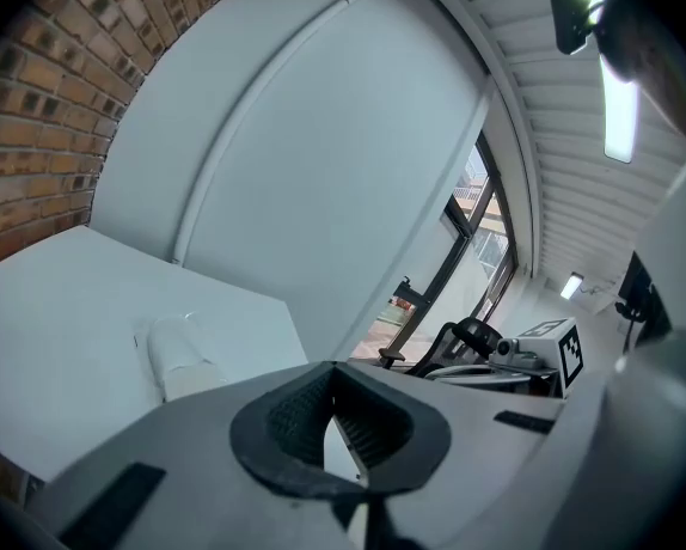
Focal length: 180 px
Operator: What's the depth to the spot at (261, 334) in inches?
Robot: 17.5 in
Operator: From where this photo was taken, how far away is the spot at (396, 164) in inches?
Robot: 29.1 in
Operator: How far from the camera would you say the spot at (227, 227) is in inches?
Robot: 21.8 in
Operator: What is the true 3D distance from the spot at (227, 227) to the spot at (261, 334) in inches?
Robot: 15.4 in
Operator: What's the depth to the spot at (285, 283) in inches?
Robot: 28.9 in
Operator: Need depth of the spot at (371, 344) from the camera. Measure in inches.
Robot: 80.9 in
